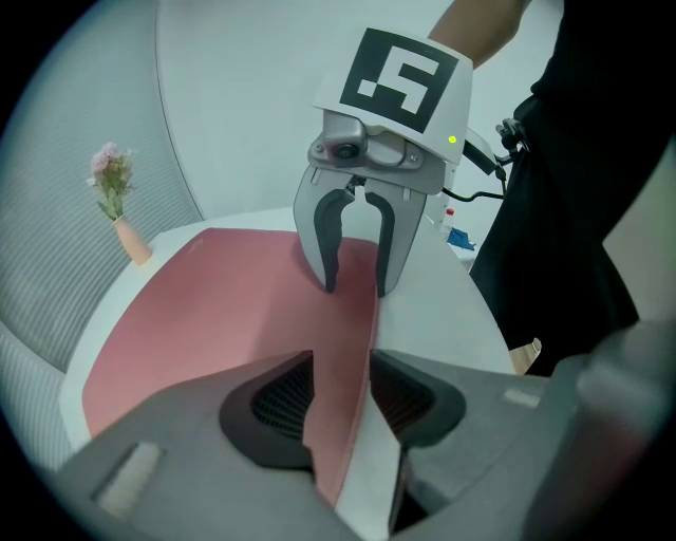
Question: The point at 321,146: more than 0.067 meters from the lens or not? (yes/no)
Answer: Yes

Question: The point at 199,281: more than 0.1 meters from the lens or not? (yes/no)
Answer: Yes

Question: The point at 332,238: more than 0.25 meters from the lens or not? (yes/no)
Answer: No

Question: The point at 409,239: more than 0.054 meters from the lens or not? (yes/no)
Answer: Yes

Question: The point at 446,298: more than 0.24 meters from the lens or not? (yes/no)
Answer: No

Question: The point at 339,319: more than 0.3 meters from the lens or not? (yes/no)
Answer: No

